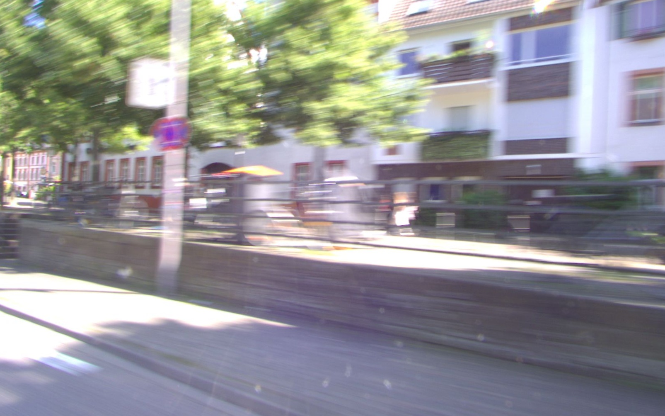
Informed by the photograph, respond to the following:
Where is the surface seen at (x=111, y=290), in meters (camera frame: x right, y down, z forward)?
(-3.84, 1.38, 7.04)

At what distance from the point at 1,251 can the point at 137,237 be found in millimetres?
7683

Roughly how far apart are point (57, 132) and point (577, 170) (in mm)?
20427

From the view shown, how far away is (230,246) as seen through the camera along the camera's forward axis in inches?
258

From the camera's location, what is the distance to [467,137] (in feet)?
56.4

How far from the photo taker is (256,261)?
19.7ft

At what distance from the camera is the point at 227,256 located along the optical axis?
635 cm

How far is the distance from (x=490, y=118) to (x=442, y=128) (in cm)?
204

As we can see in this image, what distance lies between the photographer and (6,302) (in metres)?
6.24

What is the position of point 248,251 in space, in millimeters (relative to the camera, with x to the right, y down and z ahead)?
(-1268, 631, 6119)

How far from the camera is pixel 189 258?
6914mm

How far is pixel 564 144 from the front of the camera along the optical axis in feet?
53.1

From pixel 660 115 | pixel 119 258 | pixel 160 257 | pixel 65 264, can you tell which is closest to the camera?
pixel 160 257

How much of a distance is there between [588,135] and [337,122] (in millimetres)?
10099

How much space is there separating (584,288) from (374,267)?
2211 millimetres

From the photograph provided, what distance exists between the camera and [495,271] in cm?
517

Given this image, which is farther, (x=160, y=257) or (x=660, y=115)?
(x=660, y=115)

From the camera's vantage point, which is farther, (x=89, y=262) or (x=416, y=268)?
(x=89, y=262)

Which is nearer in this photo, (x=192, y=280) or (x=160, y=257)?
(x=192, y=280)

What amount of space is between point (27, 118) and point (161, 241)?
12.3 meters

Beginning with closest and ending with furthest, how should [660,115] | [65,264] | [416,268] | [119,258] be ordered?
[416,268] → [119,258] → [65,264] → [660,115]

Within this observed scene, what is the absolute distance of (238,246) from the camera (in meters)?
6.43

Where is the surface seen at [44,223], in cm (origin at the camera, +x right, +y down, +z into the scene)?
(-736, 39, 1032)
